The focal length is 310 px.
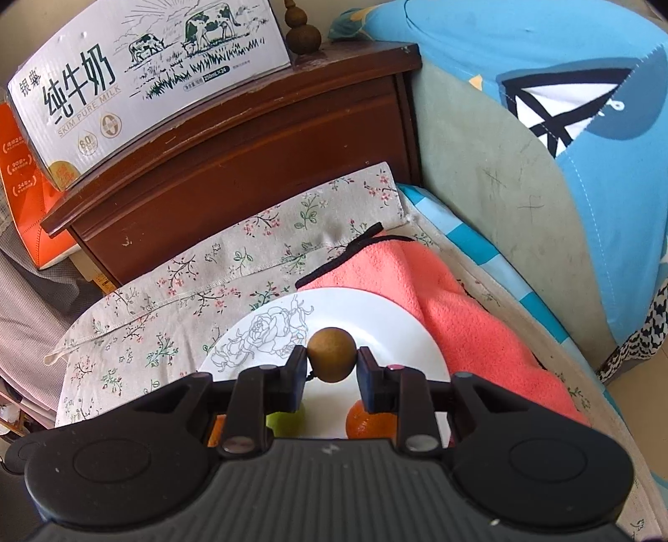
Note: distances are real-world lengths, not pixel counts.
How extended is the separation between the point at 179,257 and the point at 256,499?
342mm

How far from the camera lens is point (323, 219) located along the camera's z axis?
0.342 metres

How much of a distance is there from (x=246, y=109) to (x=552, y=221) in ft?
0.931

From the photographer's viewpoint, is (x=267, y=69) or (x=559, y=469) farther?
(x=267, y=69)

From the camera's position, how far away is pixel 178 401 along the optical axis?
0.077 meters

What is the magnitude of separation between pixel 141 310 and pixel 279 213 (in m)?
0.215

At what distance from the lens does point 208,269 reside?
33.6 cm

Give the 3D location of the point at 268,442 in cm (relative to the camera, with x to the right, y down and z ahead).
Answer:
(-1.3, 3.5, 6.0)

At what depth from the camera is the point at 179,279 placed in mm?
334

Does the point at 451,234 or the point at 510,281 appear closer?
the point at 510,281

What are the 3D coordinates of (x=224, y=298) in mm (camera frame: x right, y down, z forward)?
(-113, 19, 322)

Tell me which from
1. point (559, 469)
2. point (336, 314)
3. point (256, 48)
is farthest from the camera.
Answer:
point (256, 48)

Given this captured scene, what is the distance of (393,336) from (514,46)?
22.3cm

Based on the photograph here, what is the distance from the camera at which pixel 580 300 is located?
6.86 inches

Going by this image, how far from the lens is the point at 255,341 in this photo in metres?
0.254

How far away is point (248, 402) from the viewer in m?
0.073

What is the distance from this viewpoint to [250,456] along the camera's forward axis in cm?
5.4

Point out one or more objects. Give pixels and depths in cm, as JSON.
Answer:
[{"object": "brown round fruit", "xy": [332, 361], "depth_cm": 13.2}, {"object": "milk carton box", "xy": [146, 75], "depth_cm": 24.6}, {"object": "pink towel", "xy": [459, 309], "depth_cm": 20.7}, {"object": "dark wooden cabinet", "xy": [251, 138], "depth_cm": 29.2}]
